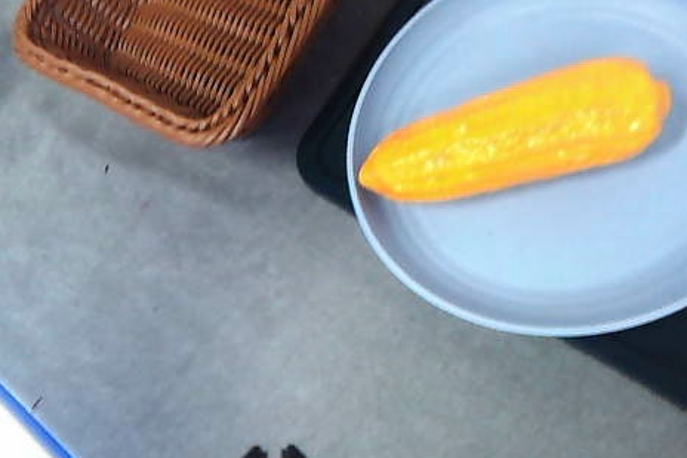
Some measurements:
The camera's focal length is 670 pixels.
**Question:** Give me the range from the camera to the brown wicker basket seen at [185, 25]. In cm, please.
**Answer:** Around 44.6 cm.

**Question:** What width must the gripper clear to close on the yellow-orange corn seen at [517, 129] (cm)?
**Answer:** Roughly 4.4 cm.

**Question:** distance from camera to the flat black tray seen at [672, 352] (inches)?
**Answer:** Looks like 11.6 in.

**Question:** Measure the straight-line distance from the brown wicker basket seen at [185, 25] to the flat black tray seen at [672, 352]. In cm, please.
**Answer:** 34.6 cm or so.

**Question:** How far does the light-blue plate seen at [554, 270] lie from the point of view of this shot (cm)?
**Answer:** It's 31.8 cm away.

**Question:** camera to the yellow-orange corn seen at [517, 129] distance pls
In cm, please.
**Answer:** Roughly 30.1 cm.

